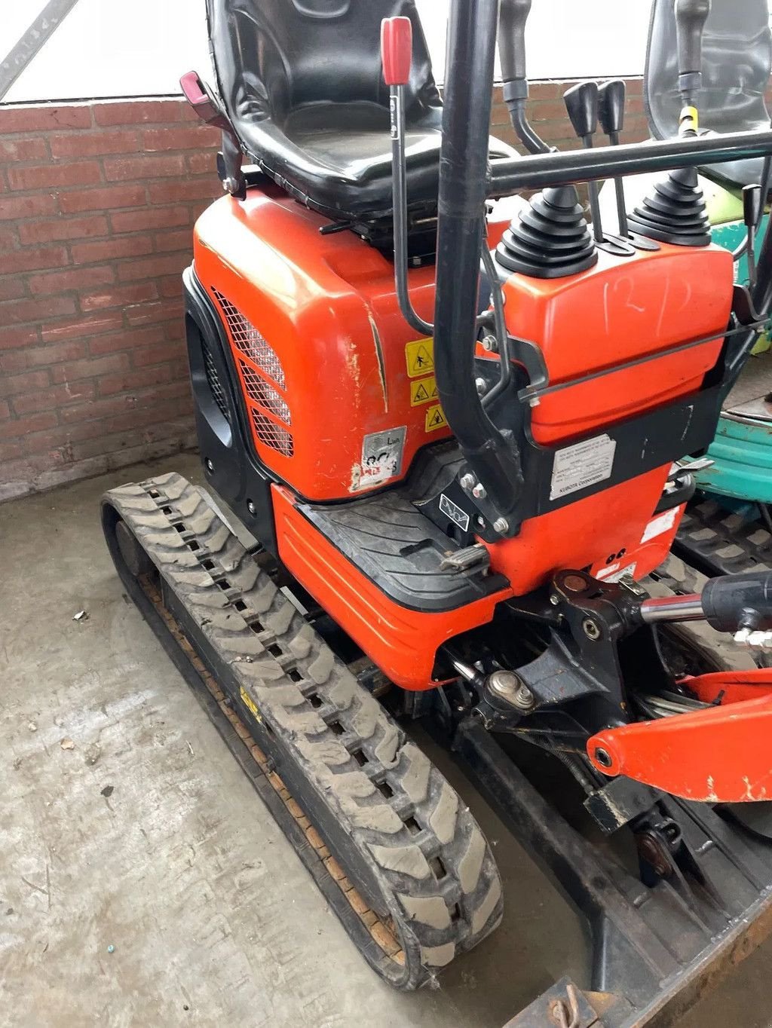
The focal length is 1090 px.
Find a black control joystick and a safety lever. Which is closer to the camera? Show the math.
Black control joystick: at (586, 132), depth ≈ 143.0 cm
Safety lever: at (226, 129), depth ≈ 186.1 cm
Compare the depths: 143.0 < 186.1
Closer to the camera: black control joystick
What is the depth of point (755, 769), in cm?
136.8
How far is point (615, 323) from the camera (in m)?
1.446
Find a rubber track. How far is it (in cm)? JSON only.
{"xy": [330, 745], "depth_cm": 170.5}
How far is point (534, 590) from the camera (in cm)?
169.1
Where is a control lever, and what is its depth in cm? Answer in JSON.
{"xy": [399, 161], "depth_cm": 128.2}
